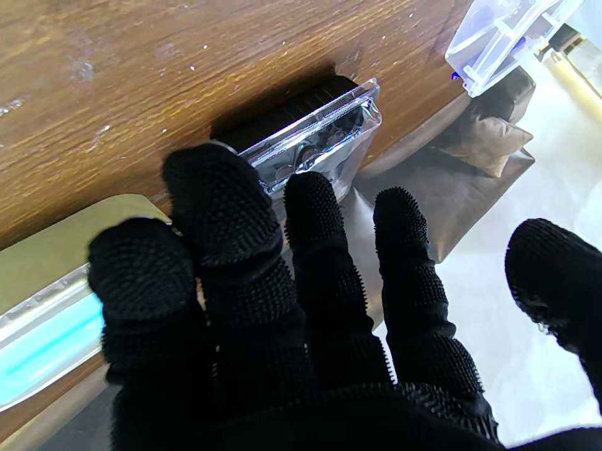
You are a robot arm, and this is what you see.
The blue lid at (7,350) is how far from the camera in metres? Leave out the unit.
0.192
Is point (471,284) farther from the camera than point (15,411), or is it the other way around?
point (471,284)
Which is at less depth: point (292,158) or point (554,210)?
point (292,158)
Point (468,284) is how far from the camera in metres? Leave out the unit.
0.548
nearer the camera? point (141,80) or point (332,44)
point (141,80)
